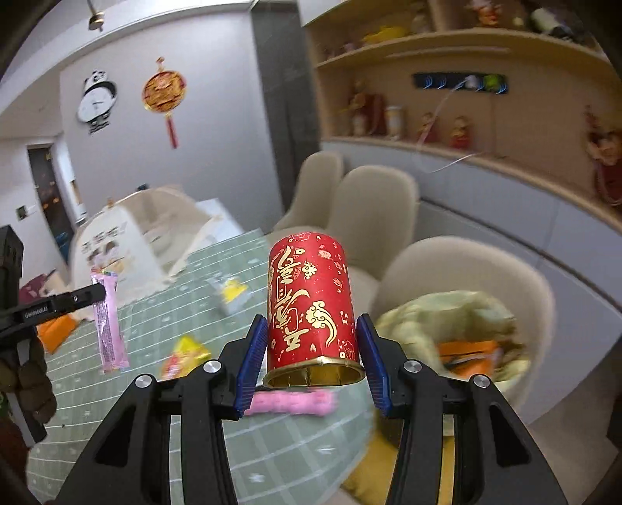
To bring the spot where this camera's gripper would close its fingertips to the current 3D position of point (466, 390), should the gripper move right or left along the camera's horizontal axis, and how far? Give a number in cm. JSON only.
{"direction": "right", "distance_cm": 5.3}

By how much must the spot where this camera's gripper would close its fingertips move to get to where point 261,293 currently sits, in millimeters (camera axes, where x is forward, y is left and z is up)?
(376, 110, -33)

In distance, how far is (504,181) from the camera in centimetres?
52.3

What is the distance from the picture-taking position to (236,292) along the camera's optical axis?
1.549 feet

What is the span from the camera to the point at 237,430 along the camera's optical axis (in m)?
0.261

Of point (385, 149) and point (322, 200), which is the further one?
point (322, 200)

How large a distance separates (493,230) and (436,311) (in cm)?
53.0

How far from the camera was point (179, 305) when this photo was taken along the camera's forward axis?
496mm

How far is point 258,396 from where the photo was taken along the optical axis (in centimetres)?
28.5

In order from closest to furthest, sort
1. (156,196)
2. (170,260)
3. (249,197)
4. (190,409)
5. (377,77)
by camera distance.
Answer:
(190,409)
(170,260)
(156,196)
(377,77)
(249,197)

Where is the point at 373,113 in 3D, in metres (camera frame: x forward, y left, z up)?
(1.169, -0.353, 0.851)

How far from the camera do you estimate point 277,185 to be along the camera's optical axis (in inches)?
87.17

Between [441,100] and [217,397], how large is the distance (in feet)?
4.060

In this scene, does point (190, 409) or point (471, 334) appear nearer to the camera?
point (190, 409)

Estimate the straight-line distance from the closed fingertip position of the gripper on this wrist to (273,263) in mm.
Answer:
44

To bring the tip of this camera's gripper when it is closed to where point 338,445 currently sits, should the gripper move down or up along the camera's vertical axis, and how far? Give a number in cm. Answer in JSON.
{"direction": "down", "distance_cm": 20.0}

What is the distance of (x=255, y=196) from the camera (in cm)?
215.2

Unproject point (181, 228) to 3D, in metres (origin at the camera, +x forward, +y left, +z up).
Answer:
(0.825, 0.502, 0.125)

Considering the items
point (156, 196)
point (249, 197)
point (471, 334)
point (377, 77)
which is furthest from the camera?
point (249, 197)

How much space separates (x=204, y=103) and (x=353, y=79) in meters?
1.218

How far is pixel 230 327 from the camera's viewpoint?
43.1 cm

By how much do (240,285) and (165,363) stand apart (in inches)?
9.00

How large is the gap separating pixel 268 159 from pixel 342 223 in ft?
4.518

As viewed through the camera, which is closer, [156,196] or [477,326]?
[477,326]

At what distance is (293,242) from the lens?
141 mm

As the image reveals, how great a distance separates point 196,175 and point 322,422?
2.052m

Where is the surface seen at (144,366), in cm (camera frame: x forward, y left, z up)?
(35.2, 32.8, -20.7)
